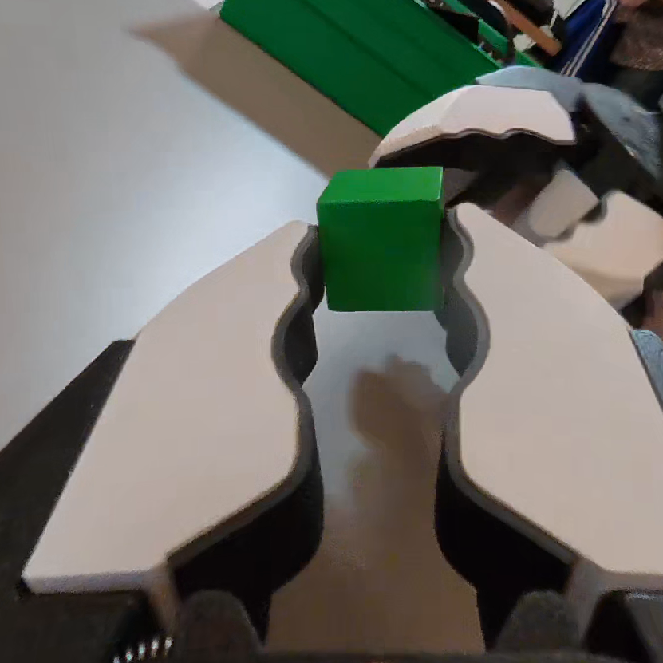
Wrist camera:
depth of point column 118, row 557
[inches] No need to be exact. Tell me briefly. From the lens, point column 118, row 557 is about 3 inches away.
depth of the green block located at column 380, row 240
[inches] No need to be exact. Tell me briefly. From the lens, the green block located at column 380, row 240 is about 5 inches away.
depth of the green bin located at column 326, row 16
[inches] No need to be exact. Tell me briefly. From the lens, the green bin located at column 326, row 16 is about 18 inches away.
depth of point column 367, row 199
[inches] No need to be exact. Tell me briefly. From the lens, point column 367, row 199 is about 5 inches away.
depth of point column 487, row 361
[inches] No need to be exact. Tell me briefly. From the lens, point column 487, row 361 is about 3 inches away.
